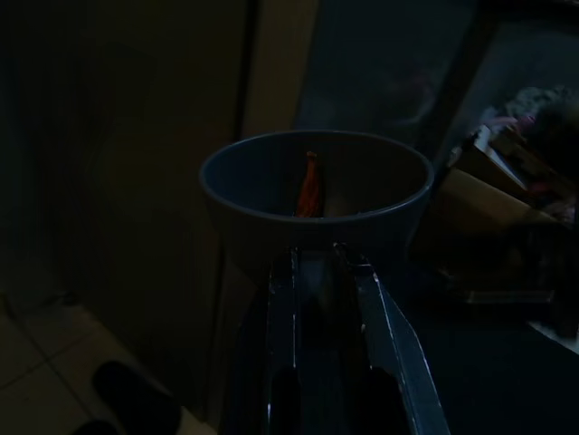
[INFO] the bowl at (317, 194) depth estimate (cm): 16
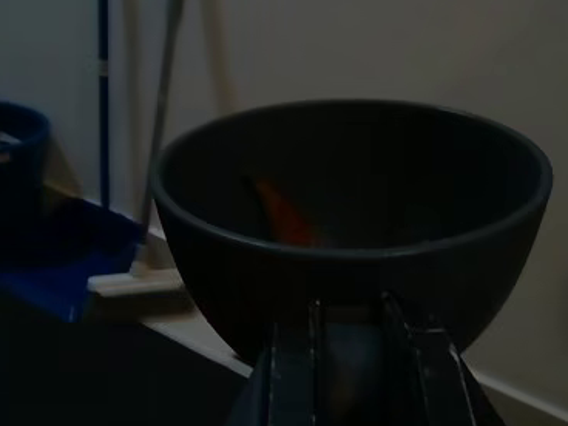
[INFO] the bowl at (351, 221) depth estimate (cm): 19
